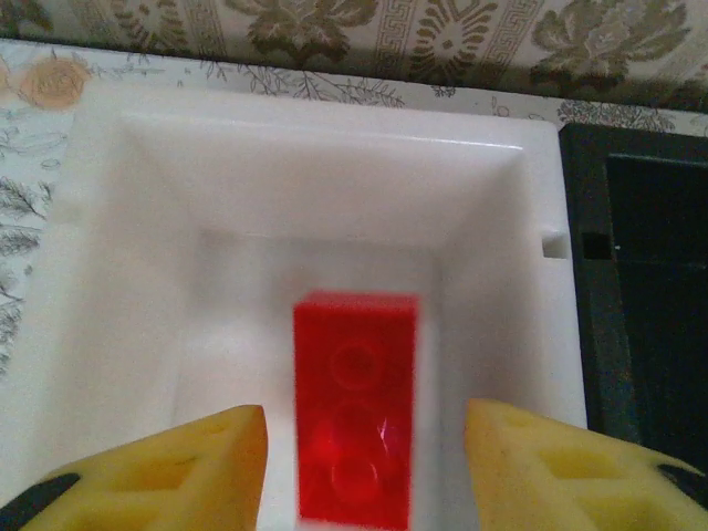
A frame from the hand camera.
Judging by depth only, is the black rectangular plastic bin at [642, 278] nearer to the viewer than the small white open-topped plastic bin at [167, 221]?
Nope.

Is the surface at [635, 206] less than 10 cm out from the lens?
Nope.

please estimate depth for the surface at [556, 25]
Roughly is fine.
Roughly 0.19 m.

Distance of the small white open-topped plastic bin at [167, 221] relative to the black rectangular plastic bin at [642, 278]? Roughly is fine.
Roughly 0.19 m.

